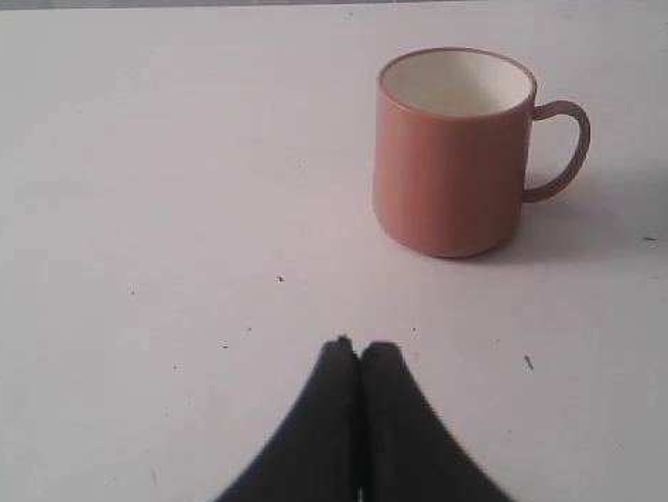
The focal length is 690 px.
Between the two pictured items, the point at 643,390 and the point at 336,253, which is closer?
the point at 643,390

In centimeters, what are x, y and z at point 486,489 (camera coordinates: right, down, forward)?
(1.6, 2.6, 7.7)

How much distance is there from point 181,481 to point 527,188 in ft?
0.782

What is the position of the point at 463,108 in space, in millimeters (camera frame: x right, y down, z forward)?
(74, -81, 390)

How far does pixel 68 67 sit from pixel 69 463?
1.282ft

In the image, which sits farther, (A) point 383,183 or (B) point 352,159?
(B) point 352,159

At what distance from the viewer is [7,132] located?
1.624ft

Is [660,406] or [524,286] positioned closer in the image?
[660,406]

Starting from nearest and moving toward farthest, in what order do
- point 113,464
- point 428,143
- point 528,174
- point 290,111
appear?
point 113,464, point 428,143, point 528,174, point 290,111

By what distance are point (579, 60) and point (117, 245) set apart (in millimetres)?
403

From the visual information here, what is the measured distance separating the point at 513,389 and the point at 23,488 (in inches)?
8.01

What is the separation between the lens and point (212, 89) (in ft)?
1.781

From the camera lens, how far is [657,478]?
0.276 m

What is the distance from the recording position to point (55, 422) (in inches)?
11.97

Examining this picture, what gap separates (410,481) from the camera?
0.253 ft

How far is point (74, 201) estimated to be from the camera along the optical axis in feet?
1.402

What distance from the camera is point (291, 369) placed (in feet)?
1.058

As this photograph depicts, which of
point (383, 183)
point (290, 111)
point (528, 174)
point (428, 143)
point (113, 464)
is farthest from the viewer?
point (290, 111)

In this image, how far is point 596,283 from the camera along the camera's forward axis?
0.362 m

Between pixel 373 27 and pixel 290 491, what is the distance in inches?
23.68

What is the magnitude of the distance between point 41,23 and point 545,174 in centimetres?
49.1

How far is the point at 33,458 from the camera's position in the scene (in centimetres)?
29.1

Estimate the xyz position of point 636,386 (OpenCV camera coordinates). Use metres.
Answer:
(0.134, 0.060, 0.311)
